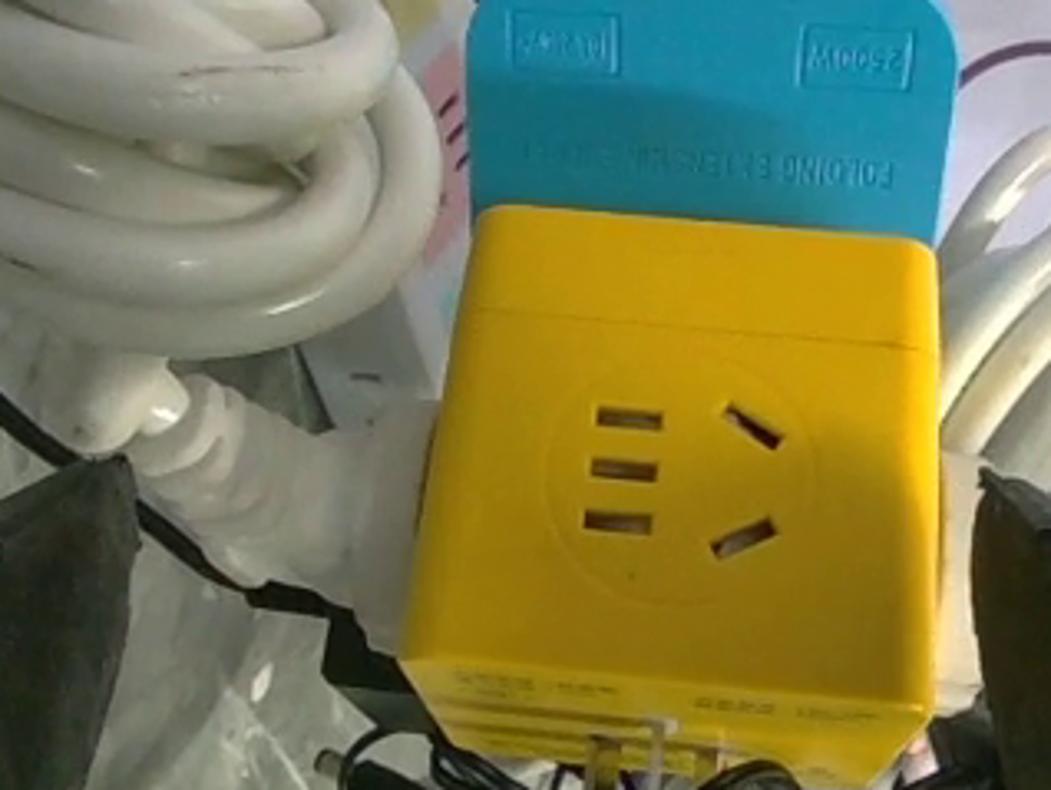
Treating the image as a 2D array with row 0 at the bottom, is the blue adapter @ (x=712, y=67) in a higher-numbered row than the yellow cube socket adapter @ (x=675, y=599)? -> yes
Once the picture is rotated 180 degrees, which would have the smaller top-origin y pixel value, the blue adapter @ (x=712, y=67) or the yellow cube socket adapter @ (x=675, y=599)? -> the yellow cube socket adapter
